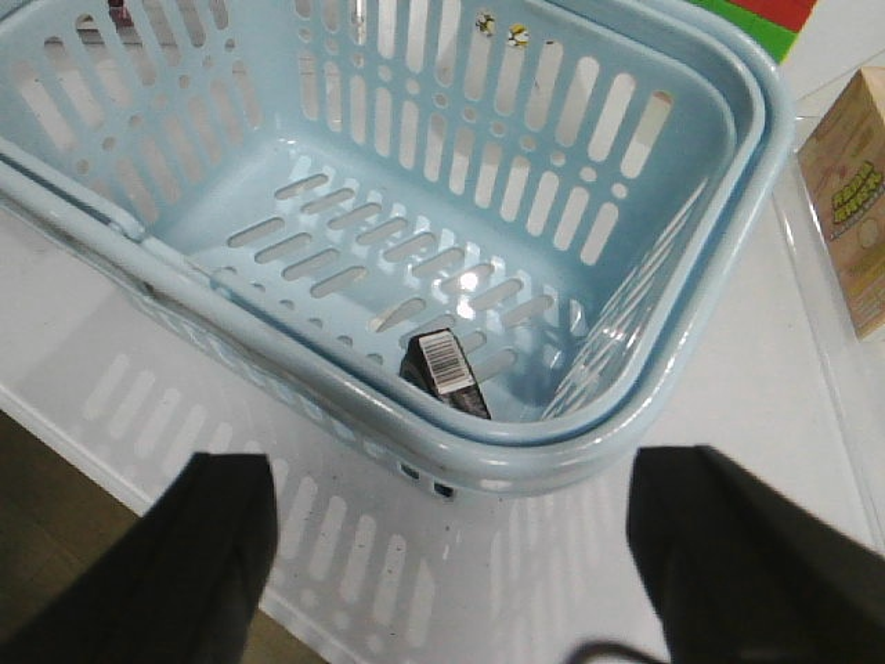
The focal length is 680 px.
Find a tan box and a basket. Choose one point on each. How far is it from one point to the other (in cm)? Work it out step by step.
Tan box: pixel (844, 155), depth: about 45.4 cm
Basket: pixel (314, 183), depth: about 46.9 cm
Gap in the image plane: about 35.3 cm
Depth gap = 46.9 - 45.4 = 1.5 cm
Total distance = sqrt(gap in the image plane^2 + depth gap^2) = sqrt(35.3^2 + 1.5^2) = 35.3 cm
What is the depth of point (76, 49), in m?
0.320
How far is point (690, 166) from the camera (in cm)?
31.8
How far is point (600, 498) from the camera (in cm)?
38.2
